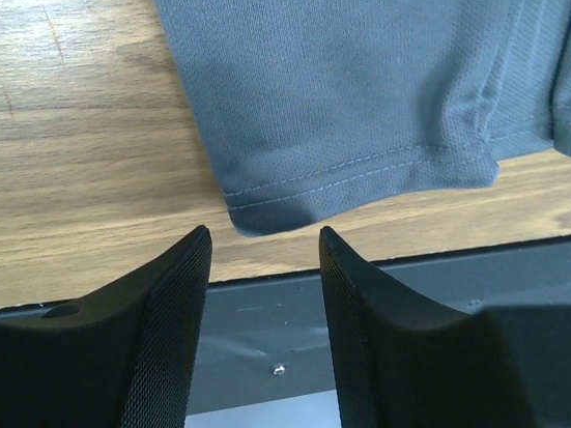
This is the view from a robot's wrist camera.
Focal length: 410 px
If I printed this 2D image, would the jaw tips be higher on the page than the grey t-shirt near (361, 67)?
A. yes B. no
B
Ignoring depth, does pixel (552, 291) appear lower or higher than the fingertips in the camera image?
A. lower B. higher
A
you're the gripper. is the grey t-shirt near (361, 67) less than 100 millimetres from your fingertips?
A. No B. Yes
B
